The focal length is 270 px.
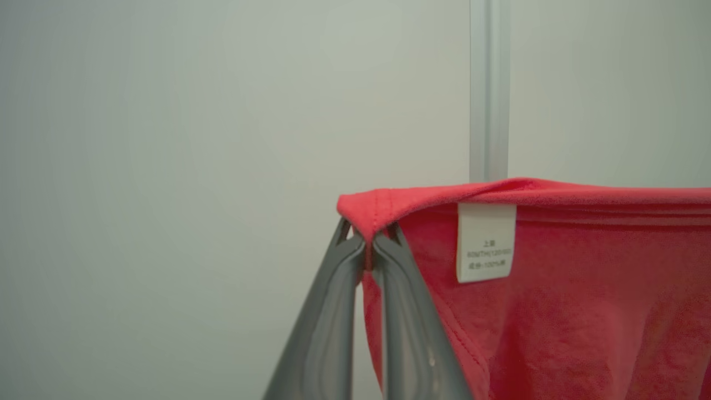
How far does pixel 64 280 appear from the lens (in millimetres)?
347

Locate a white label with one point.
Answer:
[486, 241]

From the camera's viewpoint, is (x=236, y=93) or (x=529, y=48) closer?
(x=236, y=93)

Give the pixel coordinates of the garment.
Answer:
(555, 289)

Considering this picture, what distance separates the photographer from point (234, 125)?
37.8 cm

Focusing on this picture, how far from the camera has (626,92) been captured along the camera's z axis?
46.2 centimetres

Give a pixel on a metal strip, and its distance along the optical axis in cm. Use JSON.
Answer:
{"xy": [489, 88], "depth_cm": 43.9}

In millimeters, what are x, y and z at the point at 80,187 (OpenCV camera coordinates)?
(-370, -3, 348)

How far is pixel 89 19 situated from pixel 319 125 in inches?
13.43

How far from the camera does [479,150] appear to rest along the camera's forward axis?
1.443 feet

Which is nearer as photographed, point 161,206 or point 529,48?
point 161,206

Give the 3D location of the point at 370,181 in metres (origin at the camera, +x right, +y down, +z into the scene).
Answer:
(0.024, -0.014, 0.412)

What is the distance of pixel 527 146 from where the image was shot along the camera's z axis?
45.0cm

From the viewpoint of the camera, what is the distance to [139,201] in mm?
360

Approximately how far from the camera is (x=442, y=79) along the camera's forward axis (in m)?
0.426

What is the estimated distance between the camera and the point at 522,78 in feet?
1.452

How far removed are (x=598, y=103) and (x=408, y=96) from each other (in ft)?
1.140

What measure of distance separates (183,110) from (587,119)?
64.9cm

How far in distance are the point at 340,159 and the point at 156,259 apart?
0.293 metres

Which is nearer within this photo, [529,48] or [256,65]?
[256,65]
